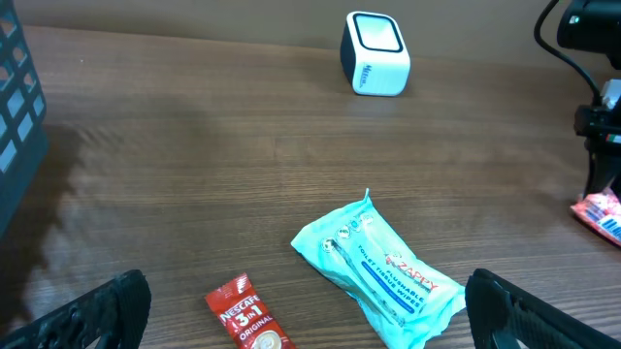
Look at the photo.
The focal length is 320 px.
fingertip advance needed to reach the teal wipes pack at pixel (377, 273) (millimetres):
111
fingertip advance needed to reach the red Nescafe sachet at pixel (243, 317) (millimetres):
78
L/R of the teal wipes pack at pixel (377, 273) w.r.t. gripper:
right
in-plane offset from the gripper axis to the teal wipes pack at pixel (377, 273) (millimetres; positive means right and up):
(51, -100)
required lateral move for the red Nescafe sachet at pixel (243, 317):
left
